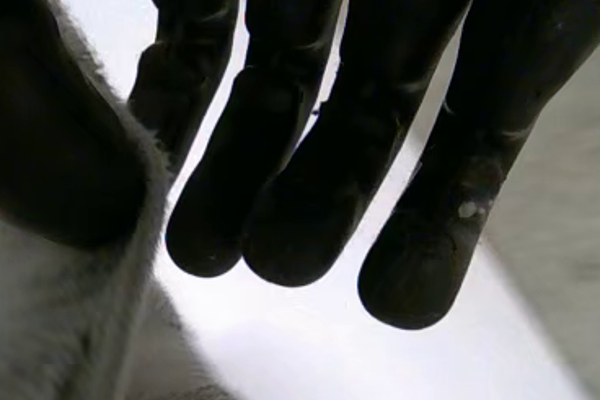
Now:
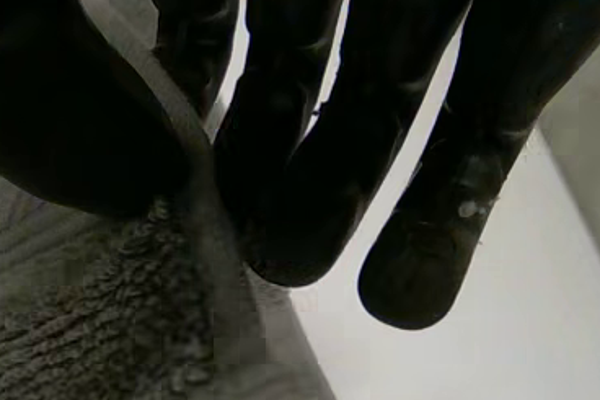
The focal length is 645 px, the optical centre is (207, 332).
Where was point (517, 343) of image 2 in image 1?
[436, 377]
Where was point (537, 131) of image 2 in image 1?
hidden
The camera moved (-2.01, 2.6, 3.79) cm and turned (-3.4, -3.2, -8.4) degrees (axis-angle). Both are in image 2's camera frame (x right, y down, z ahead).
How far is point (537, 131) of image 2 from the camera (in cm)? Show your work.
Match in image 1: hidden, so can't triangulate
Depth: about 64.1 cm
